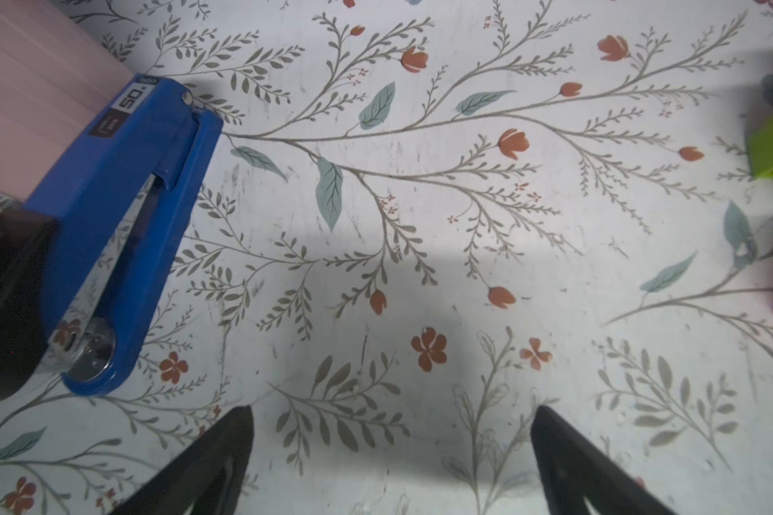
> Is moving up or moving down in the wrist cam view what aims the gripper at the blue stapler? Return JSON.
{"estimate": "up"}
> Is the blue stapler on the gripper's right or left side? Return JSON.
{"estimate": "left"}
